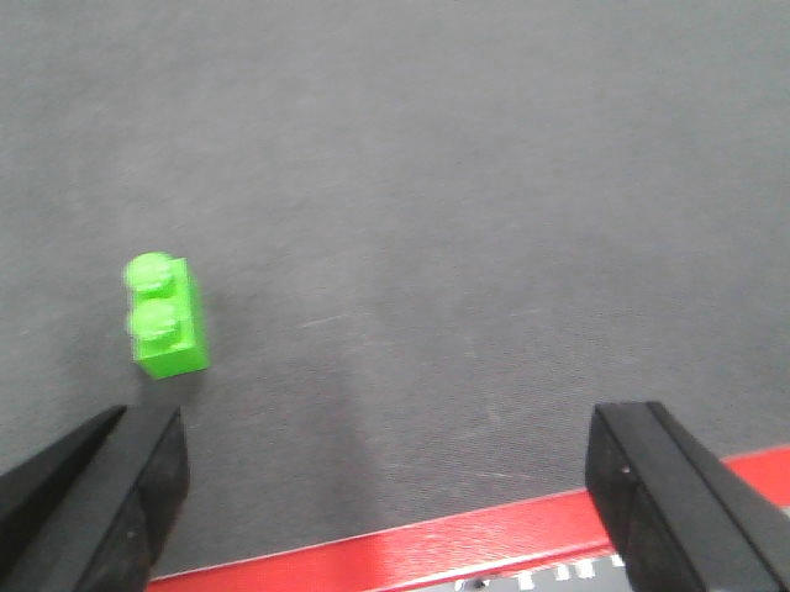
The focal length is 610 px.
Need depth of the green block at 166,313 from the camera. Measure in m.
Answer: 0.347 m.
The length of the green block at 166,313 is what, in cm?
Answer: 7.7 cm.
